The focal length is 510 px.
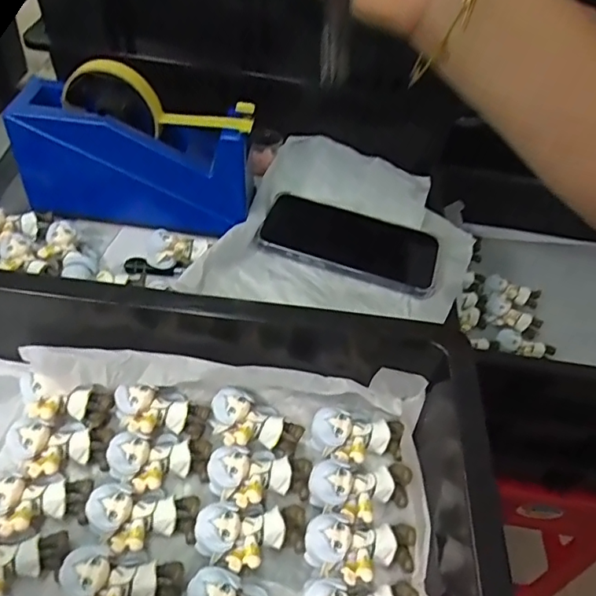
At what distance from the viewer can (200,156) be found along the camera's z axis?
1.469 feet

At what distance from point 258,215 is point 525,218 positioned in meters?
0.388

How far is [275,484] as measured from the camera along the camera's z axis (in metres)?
0.309

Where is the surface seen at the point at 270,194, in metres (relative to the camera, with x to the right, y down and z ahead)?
(-0.028, -0.100, 0.508)

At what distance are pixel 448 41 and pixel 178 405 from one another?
10.20 inches

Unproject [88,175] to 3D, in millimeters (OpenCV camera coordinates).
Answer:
(-182, -106, 446)

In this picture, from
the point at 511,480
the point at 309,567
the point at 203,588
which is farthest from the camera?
the point at 511,480

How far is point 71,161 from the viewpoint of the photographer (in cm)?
43.6

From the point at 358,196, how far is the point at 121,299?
0.987 ft

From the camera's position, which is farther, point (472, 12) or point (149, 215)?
point (149, 215)

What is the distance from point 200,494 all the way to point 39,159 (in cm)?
31.4

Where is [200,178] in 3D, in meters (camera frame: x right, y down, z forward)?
(-0.083, -0.101, 0.440)

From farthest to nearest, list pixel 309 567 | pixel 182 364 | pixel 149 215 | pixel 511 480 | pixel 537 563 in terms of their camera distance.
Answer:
1. pixel 537 563
2. pixel 511 480
3. pixel 149 215
4. pixel 182 364
5. pixel 309 567

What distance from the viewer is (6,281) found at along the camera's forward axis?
12.29 inches

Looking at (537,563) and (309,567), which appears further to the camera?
(537,563)

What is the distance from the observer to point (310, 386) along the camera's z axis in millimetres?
335

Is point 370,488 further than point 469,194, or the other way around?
point 469,194

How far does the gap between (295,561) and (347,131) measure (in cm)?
40.4

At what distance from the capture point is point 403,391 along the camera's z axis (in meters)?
0.342

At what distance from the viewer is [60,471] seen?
306 millimetres

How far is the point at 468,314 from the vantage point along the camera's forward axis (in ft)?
1.982

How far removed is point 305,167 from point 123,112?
0.199 m

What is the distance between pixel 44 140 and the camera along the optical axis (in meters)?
0.421
